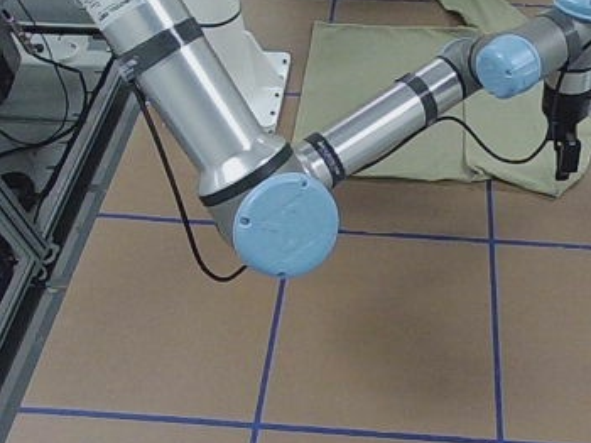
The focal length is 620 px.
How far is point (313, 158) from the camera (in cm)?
82.7
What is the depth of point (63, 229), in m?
2.29
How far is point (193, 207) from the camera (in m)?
1.29
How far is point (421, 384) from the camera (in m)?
1.06
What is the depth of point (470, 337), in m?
1.12
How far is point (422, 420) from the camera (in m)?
1.03
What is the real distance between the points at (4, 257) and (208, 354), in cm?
134.6
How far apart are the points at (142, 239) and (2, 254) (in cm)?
111.2
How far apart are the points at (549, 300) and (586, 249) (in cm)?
14.8
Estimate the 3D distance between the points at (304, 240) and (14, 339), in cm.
178.8
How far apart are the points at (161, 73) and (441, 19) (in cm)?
119.7
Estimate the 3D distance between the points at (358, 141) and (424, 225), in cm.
44.3
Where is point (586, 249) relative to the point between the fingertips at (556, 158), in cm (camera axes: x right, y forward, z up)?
10.6, 16.1, -15.5
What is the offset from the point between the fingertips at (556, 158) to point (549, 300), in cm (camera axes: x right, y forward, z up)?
1.5, 9.4, -24.9
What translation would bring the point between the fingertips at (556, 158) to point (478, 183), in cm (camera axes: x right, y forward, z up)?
-9.0, 25.4, -1.6
